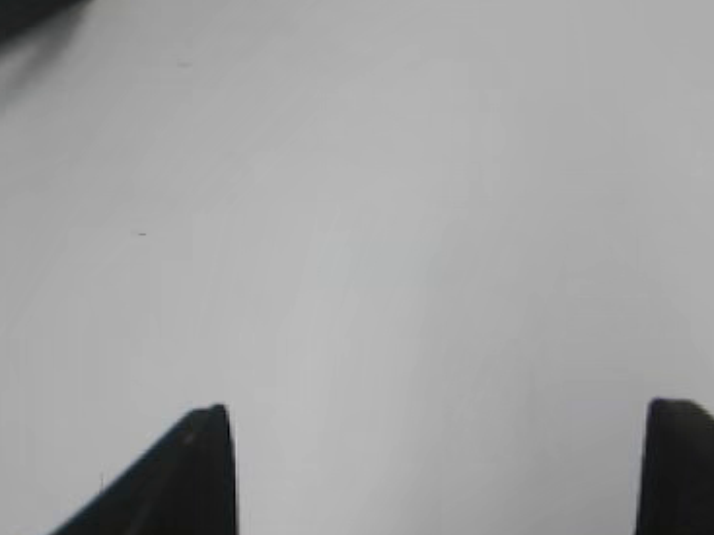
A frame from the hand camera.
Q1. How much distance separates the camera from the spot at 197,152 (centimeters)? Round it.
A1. Approximately 44 centimeters

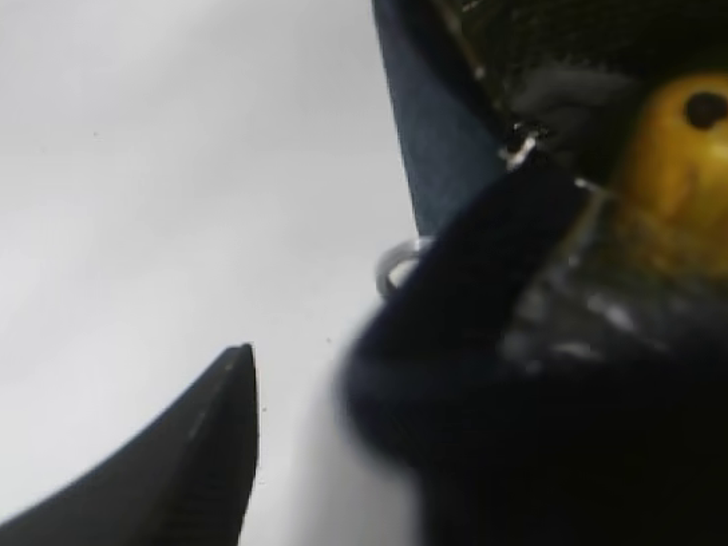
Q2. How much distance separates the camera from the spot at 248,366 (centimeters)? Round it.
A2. Approximately 11 centimeters

